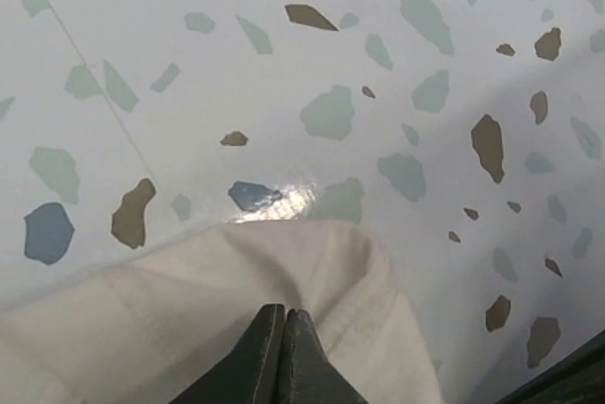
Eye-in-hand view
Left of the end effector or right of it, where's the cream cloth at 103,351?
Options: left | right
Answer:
left
